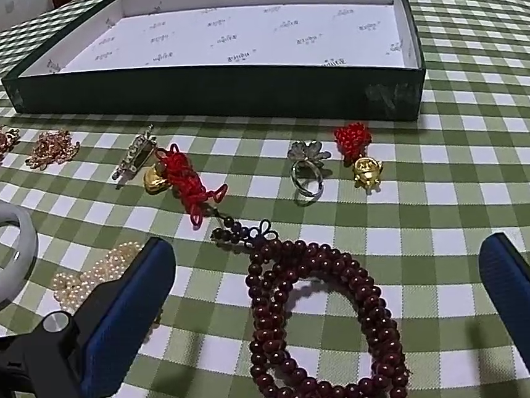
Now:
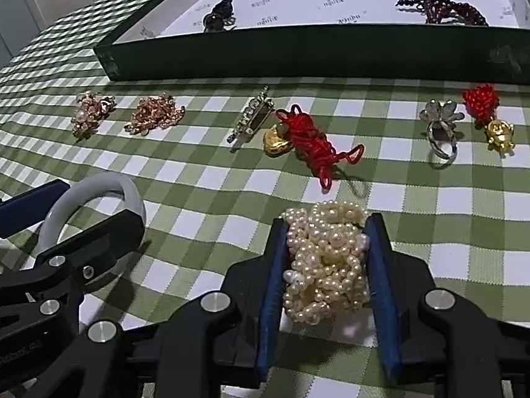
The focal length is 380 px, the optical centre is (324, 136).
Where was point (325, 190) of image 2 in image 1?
[196, 227]
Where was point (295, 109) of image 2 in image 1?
[174, 148]
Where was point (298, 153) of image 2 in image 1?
[174, 191]
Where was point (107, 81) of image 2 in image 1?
[14, 112]
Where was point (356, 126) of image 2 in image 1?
[230, 164]
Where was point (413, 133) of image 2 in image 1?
[282, 172]
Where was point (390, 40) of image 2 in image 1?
[265, 81]
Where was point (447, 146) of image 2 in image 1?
[313, 183]
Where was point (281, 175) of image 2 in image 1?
[158, 212]
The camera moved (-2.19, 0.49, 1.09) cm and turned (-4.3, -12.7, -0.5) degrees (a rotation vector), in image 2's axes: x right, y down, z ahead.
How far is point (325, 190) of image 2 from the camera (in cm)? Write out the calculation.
Match in image 1: (196, 227)
Lens distortion: too large to triangulate
Estimated depth ~ 16.5 cm
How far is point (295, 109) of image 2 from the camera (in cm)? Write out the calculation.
Match in image 1: (174, 148)
Lens distortion: too large to triangulate
Estimated depth ~ 19.7 cm
